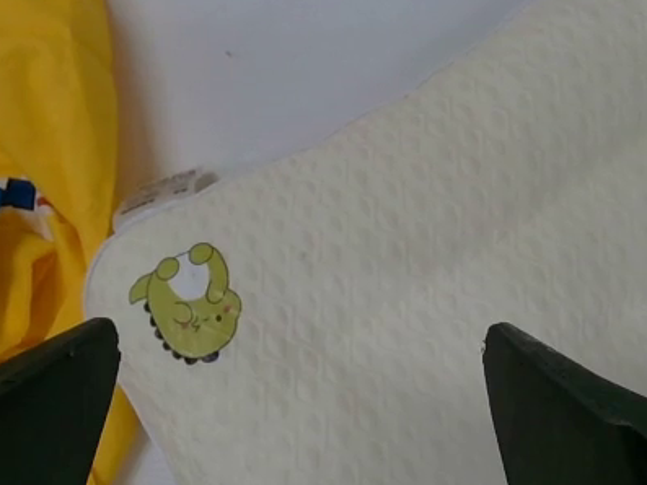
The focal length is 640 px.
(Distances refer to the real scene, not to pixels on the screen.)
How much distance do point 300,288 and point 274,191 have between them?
5.3 centimetres

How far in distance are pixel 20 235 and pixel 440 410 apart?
0.29 meters

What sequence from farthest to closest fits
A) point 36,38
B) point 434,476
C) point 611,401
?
point 36,38
point 434,476
point 611,401

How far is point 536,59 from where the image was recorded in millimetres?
329

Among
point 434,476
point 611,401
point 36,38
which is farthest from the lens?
point 36,38

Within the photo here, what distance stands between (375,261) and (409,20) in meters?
0.20

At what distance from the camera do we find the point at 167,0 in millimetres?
456

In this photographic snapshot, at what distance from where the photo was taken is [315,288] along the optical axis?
0.31 m

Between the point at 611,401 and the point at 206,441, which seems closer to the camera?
the point at 611,401

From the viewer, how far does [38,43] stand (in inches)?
15.27

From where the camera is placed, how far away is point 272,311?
1.013ft

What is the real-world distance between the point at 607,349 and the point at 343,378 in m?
0.12

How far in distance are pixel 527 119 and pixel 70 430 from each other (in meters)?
0.27

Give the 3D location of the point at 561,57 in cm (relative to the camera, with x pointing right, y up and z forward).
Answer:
(12.2, 9.5, 32.8)

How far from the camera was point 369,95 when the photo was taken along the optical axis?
0.42m

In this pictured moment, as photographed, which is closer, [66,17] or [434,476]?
[434,476]

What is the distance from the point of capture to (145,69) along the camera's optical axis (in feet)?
1.47

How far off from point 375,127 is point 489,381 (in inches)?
8.21

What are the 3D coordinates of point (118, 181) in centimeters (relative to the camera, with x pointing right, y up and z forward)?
(-14.1, 4.2, 43.8)

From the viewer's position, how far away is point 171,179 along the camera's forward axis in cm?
40.3

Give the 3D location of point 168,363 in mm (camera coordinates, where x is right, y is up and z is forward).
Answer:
(-75, -59, 308)

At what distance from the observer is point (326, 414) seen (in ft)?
0.97
